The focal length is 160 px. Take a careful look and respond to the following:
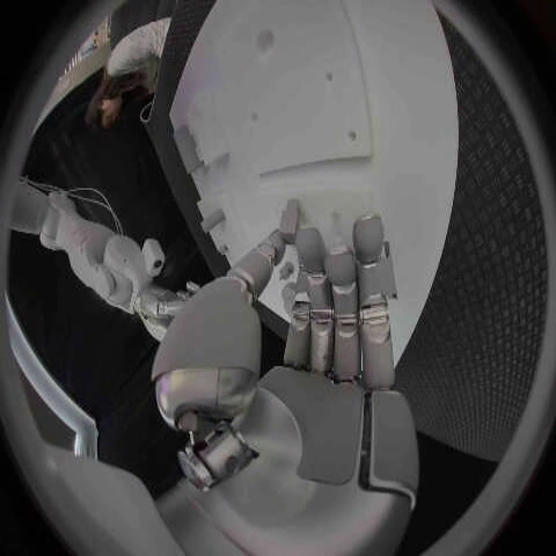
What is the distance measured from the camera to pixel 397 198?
0.257 ft

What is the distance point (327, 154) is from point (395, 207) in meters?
0.053

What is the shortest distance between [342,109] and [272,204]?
0.100 meters

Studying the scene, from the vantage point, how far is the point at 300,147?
0.322 ft

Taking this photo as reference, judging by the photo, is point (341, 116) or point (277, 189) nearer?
point (341, 116)

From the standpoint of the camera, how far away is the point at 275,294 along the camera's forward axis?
284mm

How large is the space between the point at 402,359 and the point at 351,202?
0.163m

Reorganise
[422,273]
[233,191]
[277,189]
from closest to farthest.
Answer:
1. [422,273]
2. [277,189]
3. [233,191]

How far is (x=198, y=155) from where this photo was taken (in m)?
0.183

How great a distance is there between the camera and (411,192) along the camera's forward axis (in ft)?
0.230

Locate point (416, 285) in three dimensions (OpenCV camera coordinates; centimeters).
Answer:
(10.4, 0.4, 9.4)

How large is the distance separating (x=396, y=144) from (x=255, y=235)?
0.181 m

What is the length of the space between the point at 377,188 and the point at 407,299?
0.253 ft

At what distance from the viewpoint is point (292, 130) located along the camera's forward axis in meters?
0.094

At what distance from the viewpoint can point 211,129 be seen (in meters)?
0.145

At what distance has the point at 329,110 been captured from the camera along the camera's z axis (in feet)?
0.232

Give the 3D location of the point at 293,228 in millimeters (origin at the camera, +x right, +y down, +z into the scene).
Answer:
(10, -32, 123)

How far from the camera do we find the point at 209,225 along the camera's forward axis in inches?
8.21

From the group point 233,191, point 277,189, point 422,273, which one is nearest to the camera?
point 422,273

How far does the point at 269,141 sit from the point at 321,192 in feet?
0.185

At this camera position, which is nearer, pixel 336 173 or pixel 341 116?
pixel 341 116

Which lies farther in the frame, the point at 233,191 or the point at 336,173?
the point at 233,191

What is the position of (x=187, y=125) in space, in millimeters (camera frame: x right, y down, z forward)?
(-137, -179, 164)
